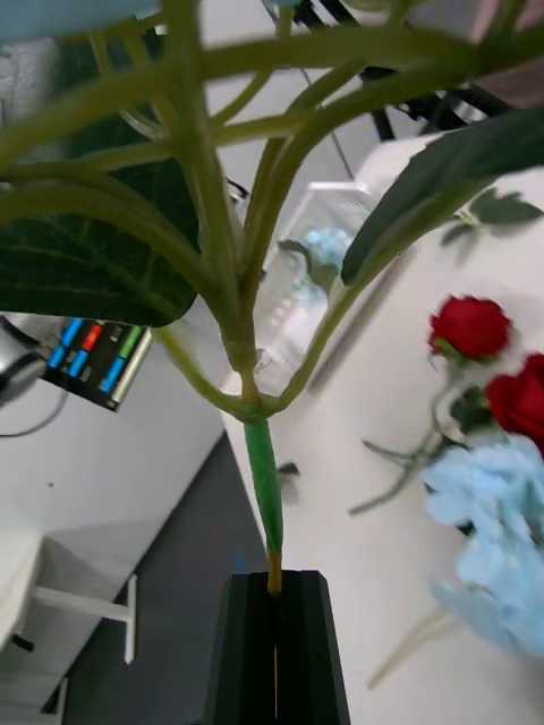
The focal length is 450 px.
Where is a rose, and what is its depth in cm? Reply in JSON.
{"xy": [470, 329], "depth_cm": 46.3}
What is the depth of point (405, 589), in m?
0.453
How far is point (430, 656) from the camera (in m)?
0.402
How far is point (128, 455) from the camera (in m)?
2.632
